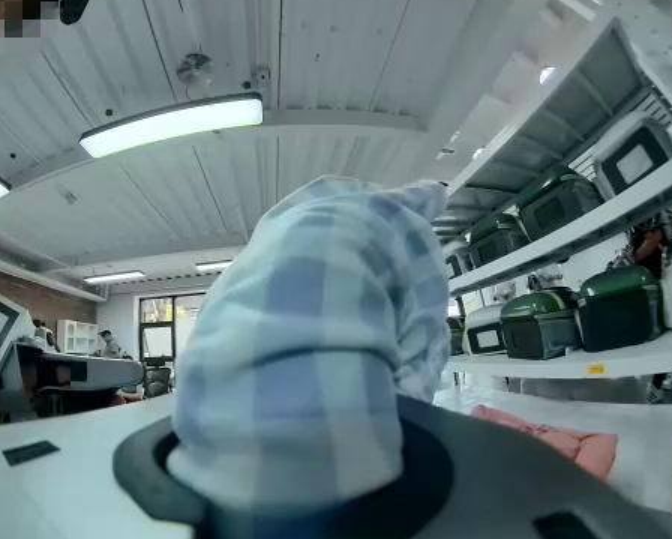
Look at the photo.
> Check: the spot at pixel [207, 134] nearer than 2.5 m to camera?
Yes
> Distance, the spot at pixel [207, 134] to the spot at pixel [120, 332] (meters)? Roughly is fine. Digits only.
5.1
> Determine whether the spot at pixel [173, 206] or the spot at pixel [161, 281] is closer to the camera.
spot at pixel [173, 206]
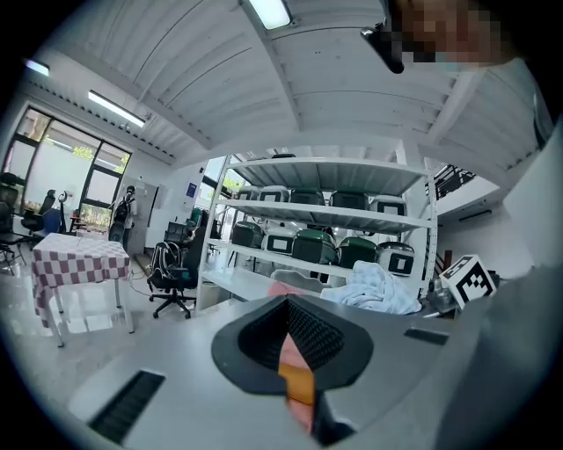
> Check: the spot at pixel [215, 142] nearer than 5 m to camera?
Yes
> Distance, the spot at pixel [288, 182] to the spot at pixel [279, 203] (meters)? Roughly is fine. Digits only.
0.6
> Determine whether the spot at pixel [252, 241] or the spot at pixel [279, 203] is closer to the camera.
spot at pixel [279, 203]
